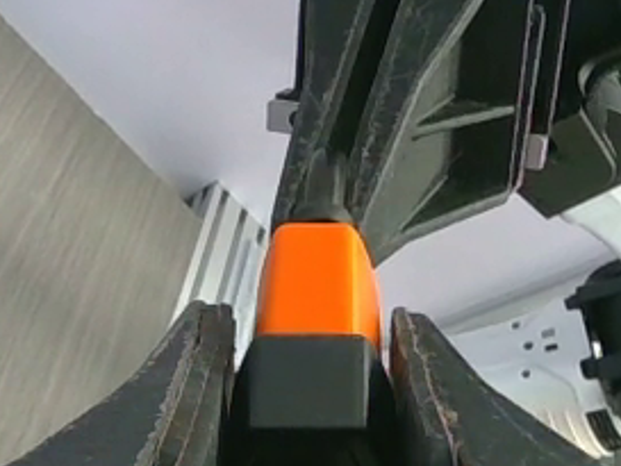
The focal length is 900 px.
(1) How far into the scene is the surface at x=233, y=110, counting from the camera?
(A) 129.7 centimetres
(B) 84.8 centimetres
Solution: (B)
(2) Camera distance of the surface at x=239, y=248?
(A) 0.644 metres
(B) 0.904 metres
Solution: (B)
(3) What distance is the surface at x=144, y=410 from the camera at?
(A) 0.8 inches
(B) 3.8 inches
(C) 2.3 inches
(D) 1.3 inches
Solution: (B)
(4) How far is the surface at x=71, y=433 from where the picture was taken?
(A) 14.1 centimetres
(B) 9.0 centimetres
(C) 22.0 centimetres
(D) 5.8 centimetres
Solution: (B)
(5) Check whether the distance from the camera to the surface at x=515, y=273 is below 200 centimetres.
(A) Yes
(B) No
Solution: (A)
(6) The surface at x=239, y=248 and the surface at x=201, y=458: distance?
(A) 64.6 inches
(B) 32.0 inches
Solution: (B)
